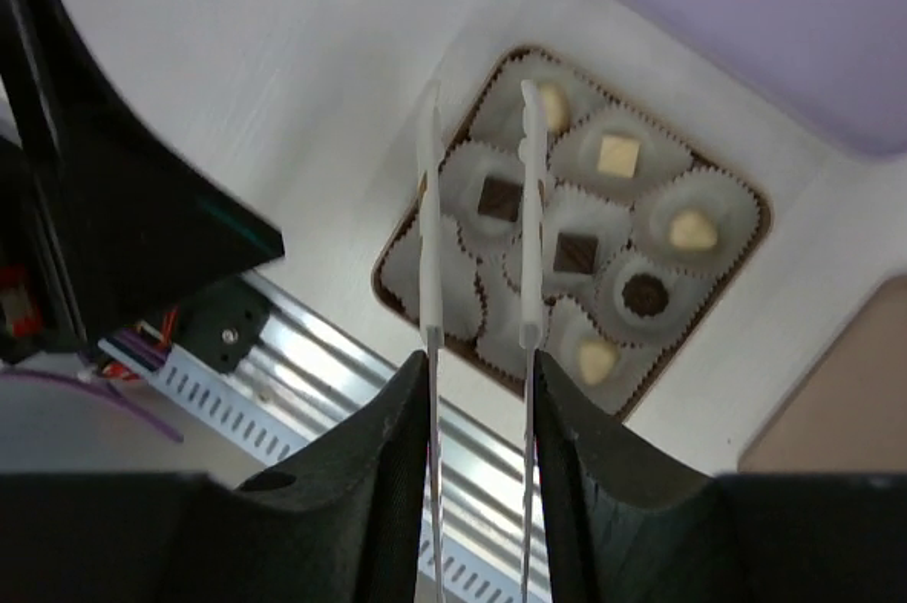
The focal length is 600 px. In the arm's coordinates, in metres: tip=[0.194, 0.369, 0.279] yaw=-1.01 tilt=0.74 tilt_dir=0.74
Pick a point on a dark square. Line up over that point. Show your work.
Dark square: pixel (573, 248)
Spot straight below the gripper: (544, 253)
Offset right in the image ≈ 0.020 m
Offset up in the image ≈ 0.004 m
Image right, in the arm's axes = (cos(yaw), sin(yaw)) = (cos(-1.01), sin(-1.01)) = (0.532, -0.847)
Image up, in the arm's axes = (-sin(yaw), cos(yaw)) = (0.847, 0.532)
Move = offset right × image right + offset up × image up = 0.020 × (0.532, -0.847) + 0.004 × (0.847, 0.532) = (0.014, -0.015) m
New position = tip + move = (0.194, 0.369) + (0.014, -0.015) = (0.208, 0.354) m
Length of the move = √(0.014² + (-0.015)²) = 0.021 m
Already lined up (within 0.02 m)? 0.021 ≥ 0.02, so no
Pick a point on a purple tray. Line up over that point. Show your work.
Purple tray: pixel (843, 11)
Spot straight below the gripper: (544, 253)
Offset right in the image ≈ 0.181 m
Offset up in the image ≈ 0.149 m
Image right, in the arm's axes = (cos(yaw), sin(yaw)) = (cos(-1.01), sin(-1.01)) = (0.532, -0.847)
Image up, in the arm's axes = (-sin(yaw), cos(yaw)) = (0.847, 0.532)
Move = offset right × image right + offset up × image up = 0.181 × (0.532, -0.847) + 0.149 × (0.847, 0.532) = (0.222, -0.074) m
New position = tip + move = (0.194, 0.369) + (0.222, -0.074) = (0.416, 0.295) m
Length of the move = √(0.222² + (-0.074)²) = 0.234 m
Already lined up (within 0.02 m)? 0.234 ≥ 0.02, so no
